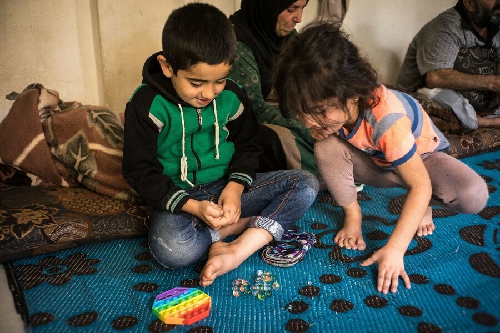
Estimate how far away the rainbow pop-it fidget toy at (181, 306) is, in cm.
95.2
